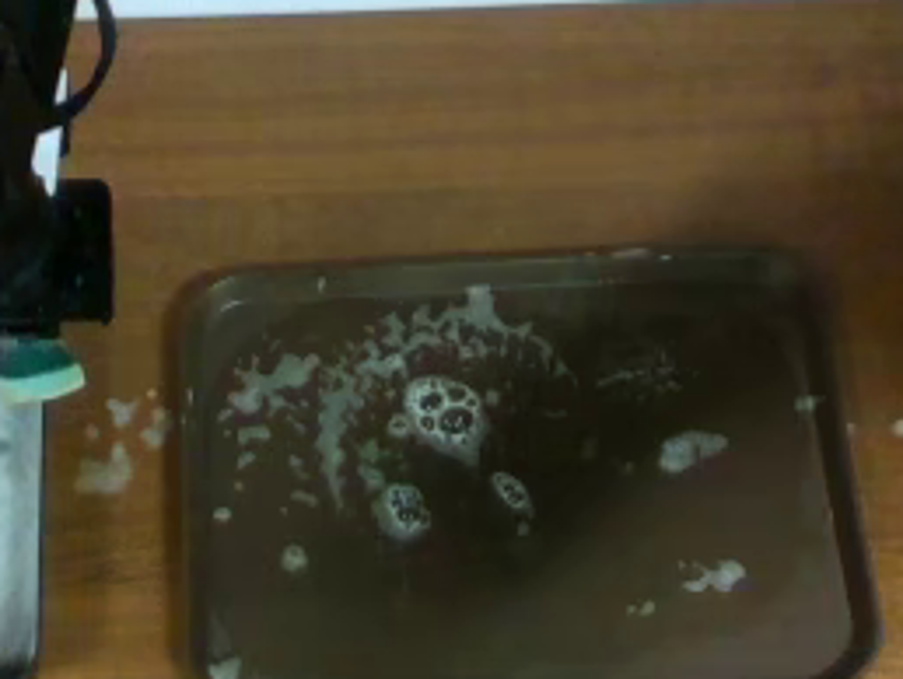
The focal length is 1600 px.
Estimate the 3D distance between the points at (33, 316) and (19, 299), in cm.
1.0
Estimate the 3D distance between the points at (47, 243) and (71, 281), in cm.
3.1
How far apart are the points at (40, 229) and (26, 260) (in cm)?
1.5
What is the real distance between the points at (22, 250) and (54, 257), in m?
0.045
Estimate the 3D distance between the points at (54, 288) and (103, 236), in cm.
3.2
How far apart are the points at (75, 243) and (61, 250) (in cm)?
0.7
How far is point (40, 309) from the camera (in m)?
0.705
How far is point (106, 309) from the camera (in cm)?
70.6
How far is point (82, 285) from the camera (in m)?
0.708
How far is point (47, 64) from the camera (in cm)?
62.9
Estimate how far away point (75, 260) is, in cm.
71.0
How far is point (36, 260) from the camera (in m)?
0.678
